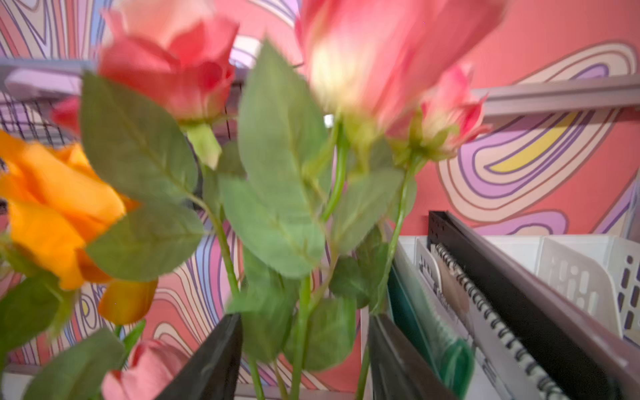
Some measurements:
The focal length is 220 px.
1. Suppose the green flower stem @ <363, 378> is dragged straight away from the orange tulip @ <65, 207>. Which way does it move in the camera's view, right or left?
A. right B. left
A
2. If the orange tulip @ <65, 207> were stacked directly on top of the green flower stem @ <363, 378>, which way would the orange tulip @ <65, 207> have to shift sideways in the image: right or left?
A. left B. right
B
